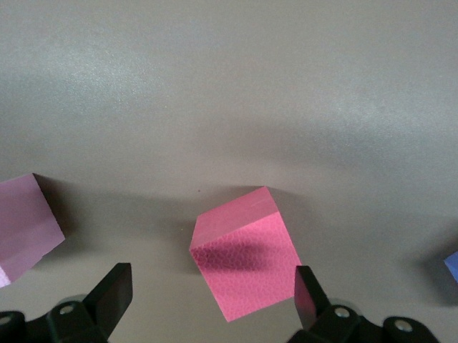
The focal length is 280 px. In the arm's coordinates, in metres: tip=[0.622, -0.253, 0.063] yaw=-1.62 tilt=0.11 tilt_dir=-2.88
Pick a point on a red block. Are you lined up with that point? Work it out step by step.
Red block: at (247, 261)
Spot straight below the gripper: (214, 269)
Gap right in the image ~ 0.021 m
Gap up in the image ~ 0.004 m
Image right, in the arm's axes = (cos(yaw), sin(yaw)) = (cos(-1.62), sin(-1.62)) = (-0.049, -0.999)
Image up, in the arm's axes = (-sin(yaw), cos(yaw)) = (0.999, -0.049)
Move = gap right * image right + gap up * image up = 0.021 * (-0.049, -0.999) + 0.004 * (0.999, -0.049) = (0.003, -0.021) m
Target = tip + move = (0.622, -0.253) + (0.003, -0.021) = (0.625, -0.274) m
Length of the move = sqrt(0.003**2 + (-0.021)**2) = 0.021 m
Lined up (within 0.02 m)? 0.021 >= 0.02, so no
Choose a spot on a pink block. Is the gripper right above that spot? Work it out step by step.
Pink block: at (25, 224)
Spot straight below the gripper: (214, 269)
Gap right in the image ~ -0.135 m
Gap up in the image ~ 0.021 m
Image right, in the arm's axes = (cos(yaw), sin(yaw)) = (cos(-1.62), sin(-1.62)) = (-0.049, -0.999)
Image up, in the arm's axes = (-sin(yaw), cos(yaw)) = (0.999, -0.049)
Move = gap right * image right + gap up * image up = -0.135 * (-0.049, -0.999) + 0.021 * (0.999, -0.049) = (0.028, 0.134) m
Target = tip + move = (0.622, -0.253) + (0.028, 0.134) = (0.650, -0.119) m
Length of the move = sqrt(0.028**2 + 0.134**2) = 0.137 m
Lined up (within 0.02 m)? 0.137 >= 0.02, so no
